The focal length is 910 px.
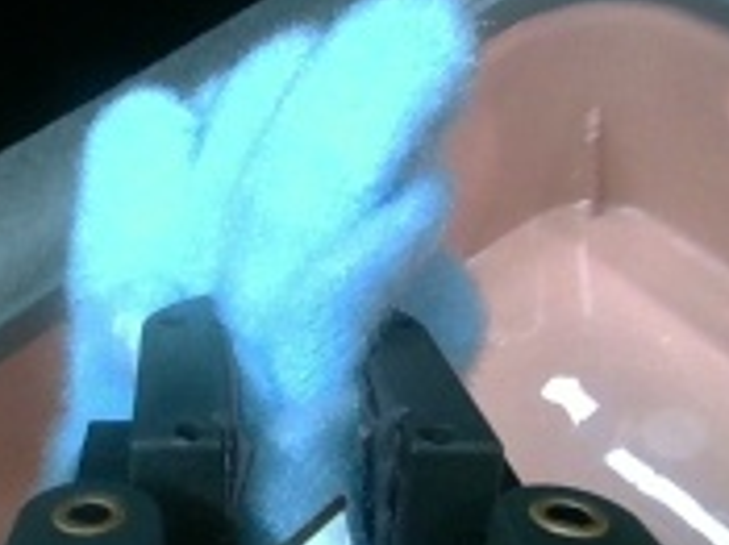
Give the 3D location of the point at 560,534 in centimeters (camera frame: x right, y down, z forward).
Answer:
(1.4, 1.9, 6.9)

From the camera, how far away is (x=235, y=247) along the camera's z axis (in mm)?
90

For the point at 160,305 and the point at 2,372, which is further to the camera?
the point at 2,372

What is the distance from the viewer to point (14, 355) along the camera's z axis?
0.753ft

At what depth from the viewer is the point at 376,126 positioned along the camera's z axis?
0.084 meters

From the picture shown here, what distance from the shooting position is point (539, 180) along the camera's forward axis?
30.8 centimetres

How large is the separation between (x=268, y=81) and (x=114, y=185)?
2.0 cm

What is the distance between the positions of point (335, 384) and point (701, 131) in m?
0.213

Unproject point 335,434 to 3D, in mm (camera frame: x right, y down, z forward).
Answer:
(-3, 15, 86)

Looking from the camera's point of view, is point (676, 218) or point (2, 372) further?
point (676, 218)

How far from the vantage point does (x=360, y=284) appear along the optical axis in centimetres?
8.4

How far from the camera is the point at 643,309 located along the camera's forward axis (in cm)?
29.1

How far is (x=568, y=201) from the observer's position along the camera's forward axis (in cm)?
31.7

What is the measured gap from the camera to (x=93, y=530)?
2.38 inches

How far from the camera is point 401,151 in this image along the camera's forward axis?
0.085 m

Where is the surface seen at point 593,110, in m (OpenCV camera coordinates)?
(0.065, -0.047, 0.289)

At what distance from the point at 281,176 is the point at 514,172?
22.3 cm

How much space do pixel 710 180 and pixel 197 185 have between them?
214mm

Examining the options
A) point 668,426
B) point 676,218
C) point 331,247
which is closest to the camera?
point 331,247

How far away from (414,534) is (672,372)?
0.708 feet

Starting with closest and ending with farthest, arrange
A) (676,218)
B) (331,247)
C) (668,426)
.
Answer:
(331,247) → (668,426) → (676,218)

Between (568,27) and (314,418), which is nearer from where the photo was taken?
(314,418)

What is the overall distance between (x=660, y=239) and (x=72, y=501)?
0.873 feet
